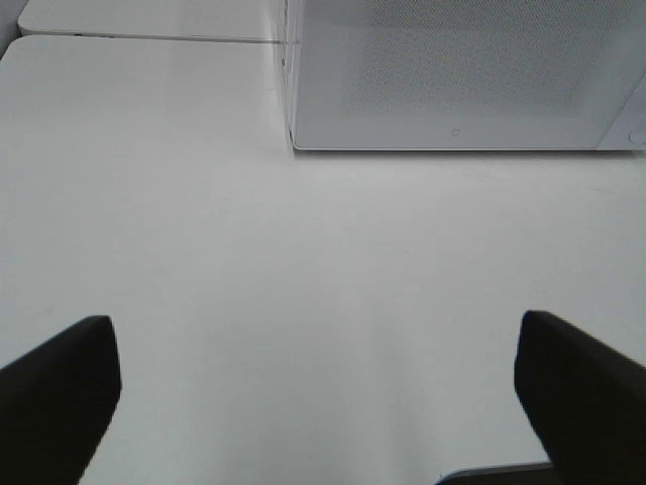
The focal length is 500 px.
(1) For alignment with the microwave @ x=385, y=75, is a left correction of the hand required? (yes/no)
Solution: No.
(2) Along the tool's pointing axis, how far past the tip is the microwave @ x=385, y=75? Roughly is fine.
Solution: 15 in.
